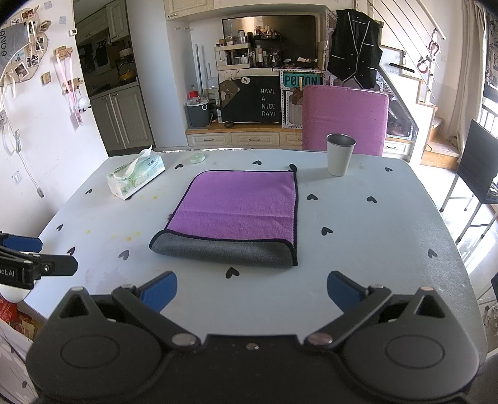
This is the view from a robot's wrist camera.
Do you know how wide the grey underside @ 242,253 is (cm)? Close to 4.2 cm.
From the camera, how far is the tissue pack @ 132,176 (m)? Maybe 0.599 m.
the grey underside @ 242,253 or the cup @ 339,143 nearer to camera Closer: the grey underside
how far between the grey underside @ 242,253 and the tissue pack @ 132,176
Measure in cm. They're about 41.8 cm apart.
